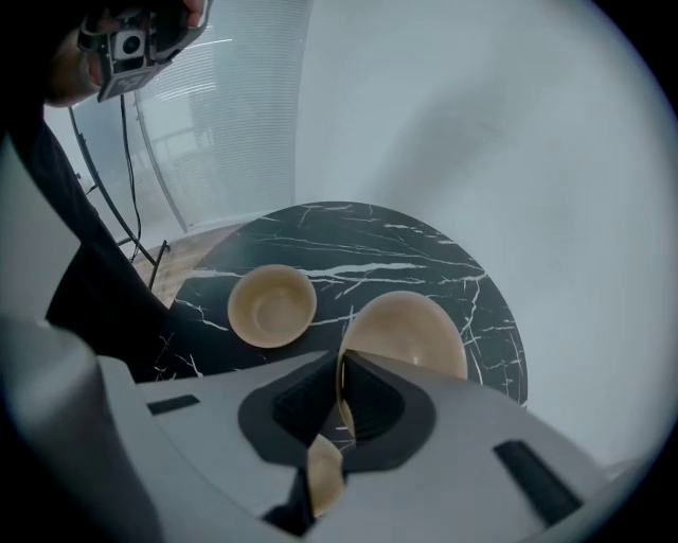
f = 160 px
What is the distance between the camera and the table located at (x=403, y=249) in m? Around 0.375 m
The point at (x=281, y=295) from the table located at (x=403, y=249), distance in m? Around 0.294 m
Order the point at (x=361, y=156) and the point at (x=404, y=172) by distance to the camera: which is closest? The point at (x=404, y=172)
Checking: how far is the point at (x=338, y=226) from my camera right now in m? Around 0.385 m
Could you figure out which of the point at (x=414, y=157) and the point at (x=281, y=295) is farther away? The point at (x=414, y=157)
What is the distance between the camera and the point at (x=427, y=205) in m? Around 0.517 m
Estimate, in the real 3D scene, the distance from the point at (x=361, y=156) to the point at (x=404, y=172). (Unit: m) Around 0.291 m
